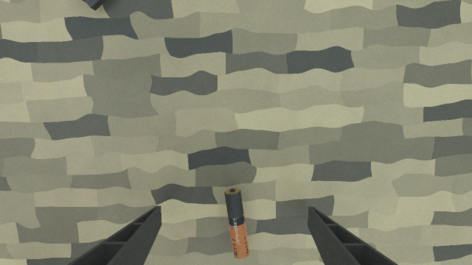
The side-to-side move that centers the gripper on the surface at x=402, y=195 is 11.1 cm right.
Relative to my fingers, the surface at x=37, y=229 is on my left.
The battery lies roughly 0.5 cm from the fingertips.
Getting the fingertips onto the surface at x=361, y=165 requires moving 8.3 cm right, 3.2 cm up and 0.7 cm forward.
In the gripper's forward direction, the gap from the tips to the surface at x=402, y=195 measures 0.7 cm.
